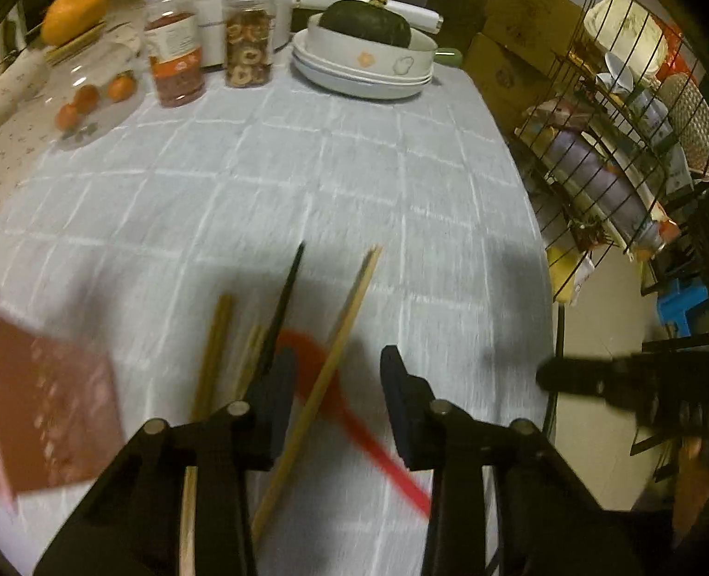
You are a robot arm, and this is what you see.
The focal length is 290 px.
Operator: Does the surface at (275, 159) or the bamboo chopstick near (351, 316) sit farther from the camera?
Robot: The surface at (275, 159) is the farther one.
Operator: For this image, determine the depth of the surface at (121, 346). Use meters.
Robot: Approximately 0.127 m.
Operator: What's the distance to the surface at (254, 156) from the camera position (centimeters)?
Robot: It's 20.1 cm away.
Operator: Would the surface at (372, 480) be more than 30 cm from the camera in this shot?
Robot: no
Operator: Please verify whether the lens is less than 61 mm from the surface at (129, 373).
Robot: no
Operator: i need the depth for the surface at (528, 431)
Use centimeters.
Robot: I'd say 6.6 cm.
